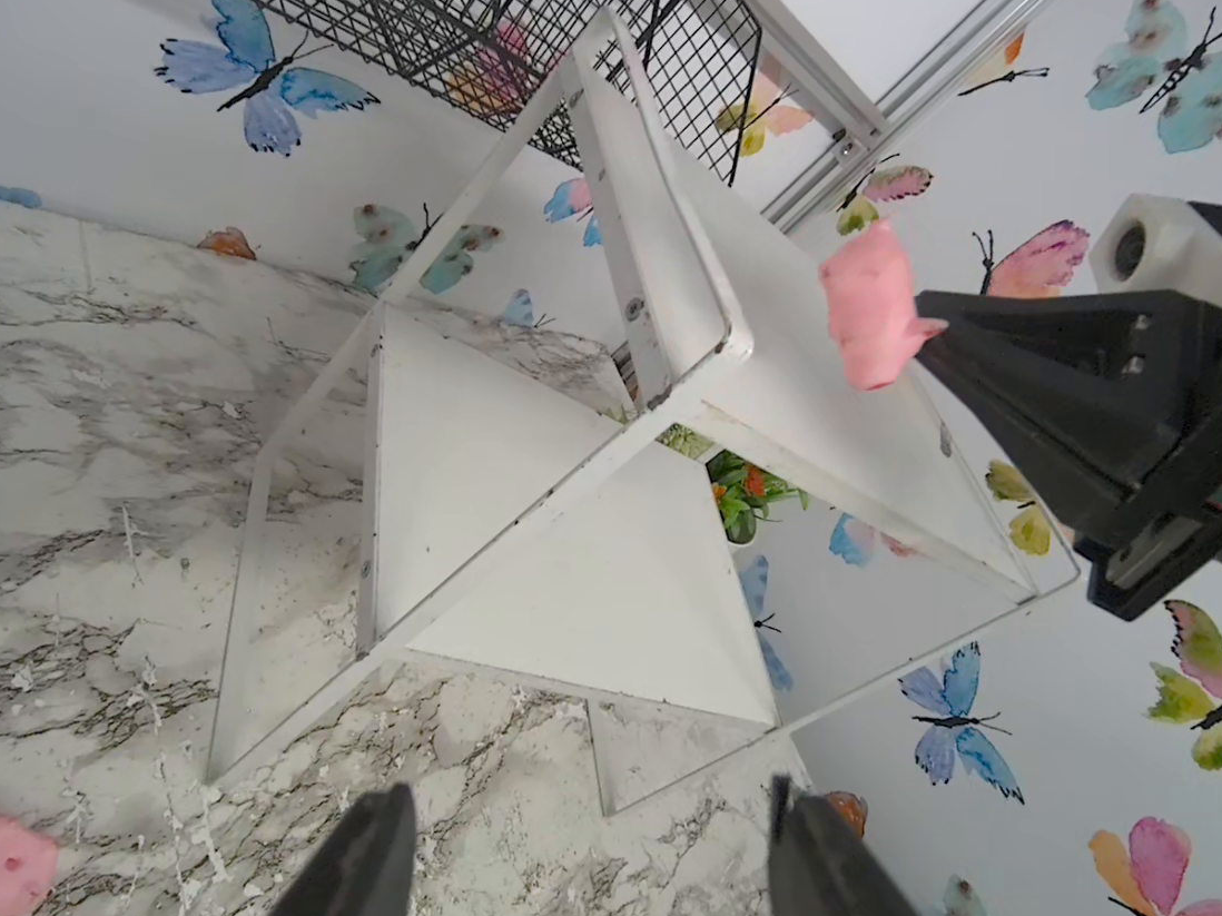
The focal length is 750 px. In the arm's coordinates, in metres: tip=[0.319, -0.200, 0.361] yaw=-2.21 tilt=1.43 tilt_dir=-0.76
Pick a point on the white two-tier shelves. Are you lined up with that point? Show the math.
White two-tier shelves: pixel (491, 456)
Where the gripper would land, going straight down: below the image
Error right in the image ≈ 0.081 m
Error up in the image ≈ 0.273 m
Image right, in the arm's axes = (cos(yaw), sin(yaw)) = (cos(-2.21), sin(-2.21)) = (-0.597, -0.803)
Image up, in the arm's axes = (-sin(yaw), cos(yaw)) = (0.803, -0.597)
Move = error right × image right + error up × image up = 0.081 × (-0.597, -0.803) + 0.273 × (0.803, -0.597) = (0.171, -0.228) m
Goal = tip + move = (0.319, -0.200) + (0.171, -0.228) = (0.490, -0.428) m
Distance to move = √(0.171² + (-0.228)²) = 0.285 m
Lined up (within 0.02 m)? 0.285 ≥ 0.02, so no
